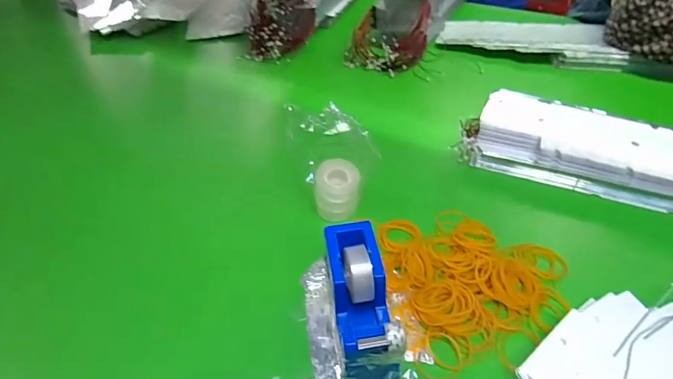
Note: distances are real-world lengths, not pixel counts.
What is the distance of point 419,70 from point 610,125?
329 millimetres

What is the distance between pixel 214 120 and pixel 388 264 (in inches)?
27.77

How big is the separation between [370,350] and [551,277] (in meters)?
0.234

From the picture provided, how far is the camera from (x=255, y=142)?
100.6 cm

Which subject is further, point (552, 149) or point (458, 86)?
point (458, 86)

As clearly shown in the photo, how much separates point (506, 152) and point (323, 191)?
0.860ft

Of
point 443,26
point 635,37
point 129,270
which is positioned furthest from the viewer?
point 129,270

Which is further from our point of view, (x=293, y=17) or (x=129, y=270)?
(x=129, y=270)

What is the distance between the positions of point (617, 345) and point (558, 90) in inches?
19.07

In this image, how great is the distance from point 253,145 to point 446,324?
29.59 inches

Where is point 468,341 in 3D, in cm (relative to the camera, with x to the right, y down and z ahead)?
(12.6, 14.4, 37.3)

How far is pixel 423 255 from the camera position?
0.436 meters

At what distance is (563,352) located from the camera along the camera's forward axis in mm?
344

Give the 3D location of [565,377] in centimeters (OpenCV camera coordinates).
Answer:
(19.2, 15.8, 32.9)

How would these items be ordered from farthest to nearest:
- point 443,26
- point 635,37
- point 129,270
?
point 129,270 > point 443,26 > point 635,37

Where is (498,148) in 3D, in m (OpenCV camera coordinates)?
(0.223, -0.056, 0.541)

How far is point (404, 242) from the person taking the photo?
1.493ft

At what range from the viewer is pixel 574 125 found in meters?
0.526

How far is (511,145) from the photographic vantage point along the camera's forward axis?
53.2 cm

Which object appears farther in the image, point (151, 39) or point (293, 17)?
point (151, 39)

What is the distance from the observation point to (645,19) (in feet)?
2.165

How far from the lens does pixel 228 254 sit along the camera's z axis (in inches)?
40.08

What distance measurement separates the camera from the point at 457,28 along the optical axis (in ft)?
2.761
